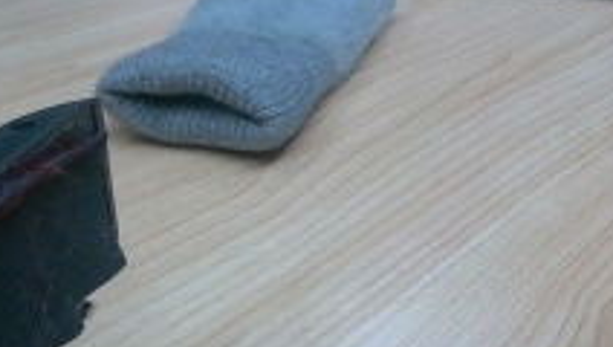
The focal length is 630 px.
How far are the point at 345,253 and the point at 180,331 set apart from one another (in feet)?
0.18

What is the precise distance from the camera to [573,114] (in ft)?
0.85

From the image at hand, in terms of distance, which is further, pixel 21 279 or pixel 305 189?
pixel 305 189

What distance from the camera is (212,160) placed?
0.809 ft

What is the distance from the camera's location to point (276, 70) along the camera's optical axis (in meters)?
0.24

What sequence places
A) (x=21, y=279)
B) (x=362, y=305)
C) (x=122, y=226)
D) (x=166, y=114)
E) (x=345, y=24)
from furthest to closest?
(x=345, y=24)
(x=166, y=114)
(x=122, y=226)
(x=362, y=305)
(x=21, y=279)

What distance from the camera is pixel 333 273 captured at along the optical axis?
191mm

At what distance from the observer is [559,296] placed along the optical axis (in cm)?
17.7

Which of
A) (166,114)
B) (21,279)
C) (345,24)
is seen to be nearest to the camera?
(21,279)

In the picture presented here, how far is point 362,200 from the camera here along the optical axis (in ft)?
0.72

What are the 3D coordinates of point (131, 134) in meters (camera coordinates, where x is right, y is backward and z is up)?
(-0.072, -0.267, 0.017)

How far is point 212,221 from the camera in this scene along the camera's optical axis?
0.708 ft

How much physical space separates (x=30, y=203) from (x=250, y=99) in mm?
159

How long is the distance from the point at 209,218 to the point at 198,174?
2.8cm

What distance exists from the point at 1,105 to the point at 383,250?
19.8 cm

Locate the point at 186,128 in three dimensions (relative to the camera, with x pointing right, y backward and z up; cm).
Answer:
(-4.6, -24.8, 1.8)

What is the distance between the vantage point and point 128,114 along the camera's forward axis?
0.26 meters

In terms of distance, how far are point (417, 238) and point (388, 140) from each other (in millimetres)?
62

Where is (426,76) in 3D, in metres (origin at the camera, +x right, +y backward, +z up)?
(0.058, -0.297, 0.047)

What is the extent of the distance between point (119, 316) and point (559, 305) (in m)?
0.12

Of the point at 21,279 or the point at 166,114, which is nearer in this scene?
the point at 21,279

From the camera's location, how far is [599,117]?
0.26 metres

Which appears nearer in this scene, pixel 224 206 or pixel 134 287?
pixel 134 287
